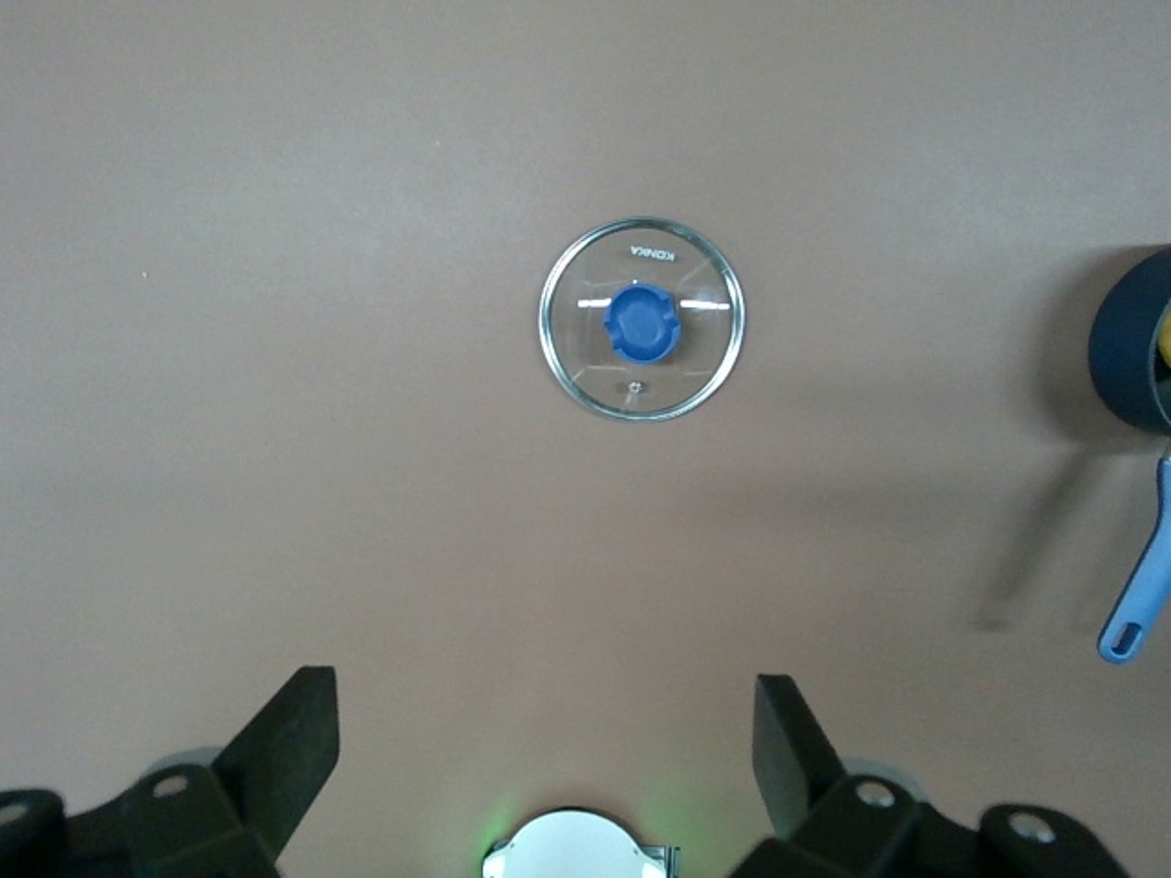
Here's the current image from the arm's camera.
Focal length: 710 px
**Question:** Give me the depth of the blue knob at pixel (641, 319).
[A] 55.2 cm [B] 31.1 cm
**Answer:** [A] 55.2 cm

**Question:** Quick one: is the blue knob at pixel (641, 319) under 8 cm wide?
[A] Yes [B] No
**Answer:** [A] Yes

